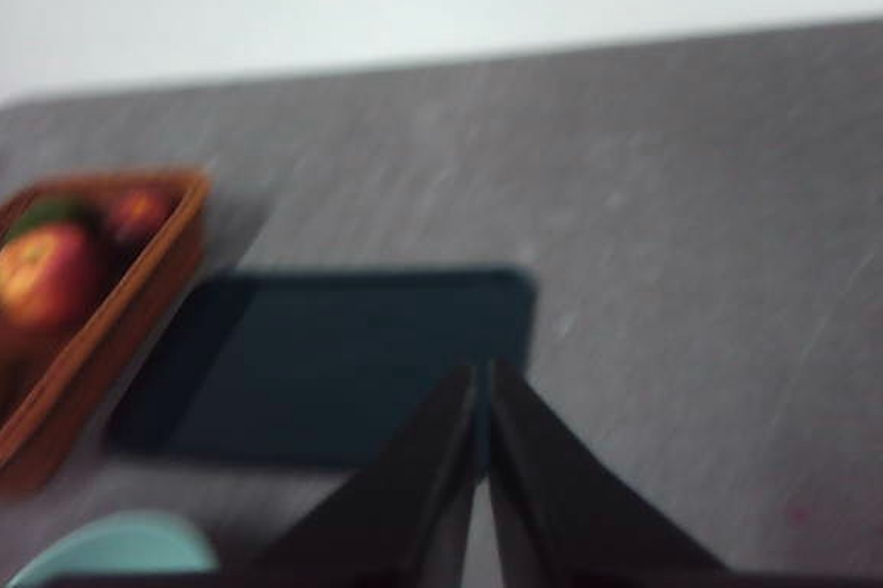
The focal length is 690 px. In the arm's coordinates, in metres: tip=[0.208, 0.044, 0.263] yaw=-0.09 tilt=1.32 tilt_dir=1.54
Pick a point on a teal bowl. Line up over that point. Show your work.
Teal bowl: at (131, 540)
Going straight down, the gripper lands: below the picture
Offset right in the picture ≈ -0.217 m
Offset up in the picture ≈ 0.099 m
Picture right, in the arm's axes = (cos(yaw), sin(yaw)) = (cos(-0.09), sin(-0.09)) = (0.996, -0.090)
Picture up, in the arm's axes = (-sin(yaw), cos(yaw)) = (0.090, 0.996)
Move = offset right × picture right + offset up × picture up = -0.217 × (0.996, -0.090) + 0.099 × (0.090, 0.996) = (-0.207, 0.118) m
New position = tip + move = (0.208, 0.044) + (-0.207, 0.118) = (0.001, 0.162) m
Length of the move = √((-0.207)² + 0.118²) = 0.238 m
Lined up to begin with (within 0.02 m)? 0.238 ≥ 0.02, so no
